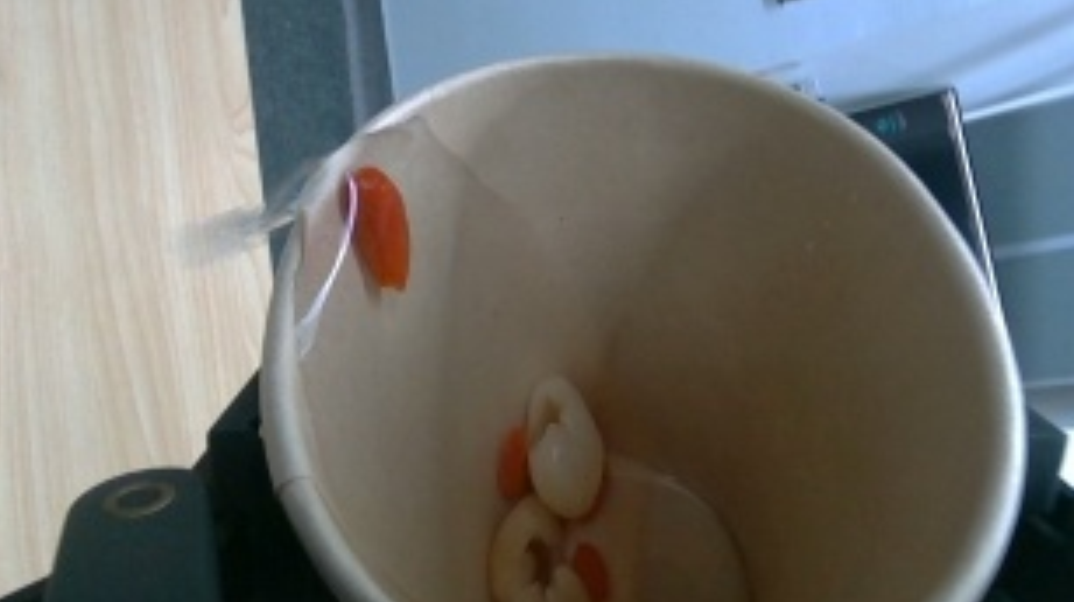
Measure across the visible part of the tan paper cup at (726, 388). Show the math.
Actual size ≈ 7.1 cm
Opposite edges: (264, 388), (1016, 388)
Size in the image = 1016 - 264 = 752 px
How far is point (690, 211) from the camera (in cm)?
11.6
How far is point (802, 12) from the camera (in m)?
1.372
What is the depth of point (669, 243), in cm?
12.2
